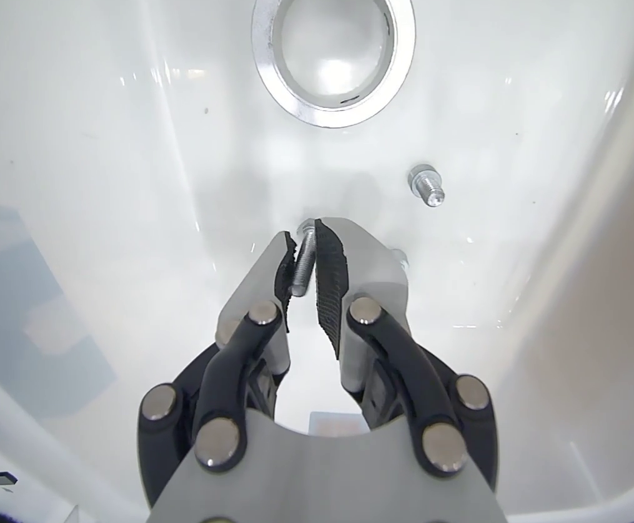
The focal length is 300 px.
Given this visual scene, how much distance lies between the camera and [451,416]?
0.063 meters

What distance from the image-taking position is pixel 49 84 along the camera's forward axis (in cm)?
10.7

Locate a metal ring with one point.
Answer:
(332, 34)

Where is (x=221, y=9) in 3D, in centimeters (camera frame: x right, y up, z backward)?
(-3.2, 8.2, -9.0)

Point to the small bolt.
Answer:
(301, 276)

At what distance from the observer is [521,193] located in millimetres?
122

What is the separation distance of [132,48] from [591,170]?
0.608 feet

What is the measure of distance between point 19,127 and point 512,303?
0.826 feet

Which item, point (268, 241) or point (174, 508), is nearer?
point (174, 508)

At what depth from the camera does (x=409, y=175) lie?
0.395ft

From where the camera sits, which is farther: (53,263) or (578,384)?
(53,263)

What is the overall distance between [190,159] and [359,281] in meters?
0.086

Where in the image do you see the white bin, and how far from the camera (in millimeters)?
(606, 202), 118 millimeters

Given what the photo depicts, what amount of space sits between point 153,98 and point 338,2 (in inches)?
2.96

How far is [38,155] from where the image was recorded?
0.415 feet

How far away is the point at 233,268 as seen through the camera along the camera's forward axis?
160mm

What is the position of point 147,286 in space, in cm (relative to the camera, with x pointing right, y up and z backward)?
(-9.6, -1.4, -17.3)

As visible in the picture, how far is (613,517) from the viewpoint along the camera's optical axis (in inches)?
4.02

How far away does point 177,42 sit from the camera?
9.7cm
